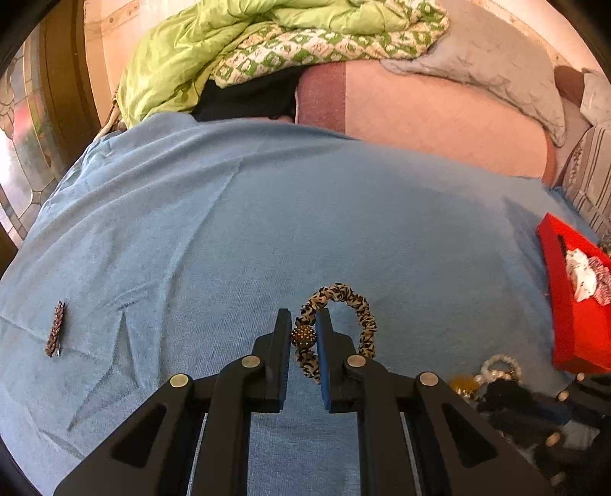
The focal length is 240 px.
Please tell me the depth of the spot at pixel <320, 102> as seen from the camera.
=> 41.1 cm
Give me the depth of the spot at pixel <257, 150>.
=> 33.9 cm
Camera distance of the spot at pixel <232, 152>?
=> 32.6 cm
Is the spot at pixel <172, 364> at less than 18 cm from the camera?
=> yes
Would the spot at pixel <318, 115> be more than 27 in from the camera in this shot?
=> no
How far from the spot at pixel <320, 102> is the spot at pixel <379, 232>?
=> 34.7 cm
